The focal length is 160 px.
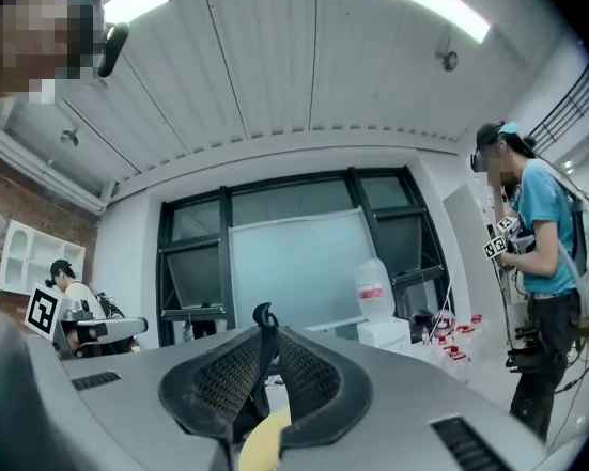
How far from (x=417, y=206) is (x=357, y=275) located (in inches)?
59.05

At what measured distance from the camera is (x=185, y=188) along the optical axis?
1747 millimetres

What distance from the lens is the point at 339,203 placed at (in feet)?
6.797

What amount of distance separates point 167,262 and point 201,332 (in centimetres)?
96.9

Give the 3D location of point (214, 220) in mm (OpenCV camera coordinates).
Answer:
(-1019, -204, 1916)

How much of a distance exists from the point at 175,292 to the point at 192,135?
6.100 ft

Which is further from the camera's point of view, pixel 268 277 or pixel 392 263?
pixel 392 263

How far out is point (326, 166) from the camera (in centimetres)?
196.1

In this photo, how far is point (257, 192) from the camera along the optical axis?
2.070 m

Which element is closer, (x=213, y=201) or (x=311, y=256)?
(x=311, y=256)

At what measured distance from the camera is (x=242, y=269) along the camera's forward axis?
165.4cm

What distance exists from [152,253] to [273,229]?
4.918ft

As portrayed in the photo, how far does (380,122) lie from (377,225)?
128.7 cm

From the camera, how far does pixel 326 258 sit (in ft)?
5.697

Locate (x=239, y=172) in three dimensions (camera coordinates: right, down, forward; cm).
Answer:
(-62.1, -74.6, 176.8)

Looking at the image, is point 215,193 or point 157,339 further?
point 215,193

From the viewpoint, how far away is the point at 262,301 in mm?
1556

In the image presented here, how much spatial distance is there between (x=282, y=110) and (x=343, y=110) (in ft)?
2.178

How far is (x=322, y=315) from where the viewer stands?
1543 mm

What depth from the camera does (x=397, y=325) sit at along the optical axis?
3.141ft

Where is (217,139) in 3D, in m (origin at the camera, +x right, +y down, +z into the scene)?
(-0.833, -1.102, 1.565)
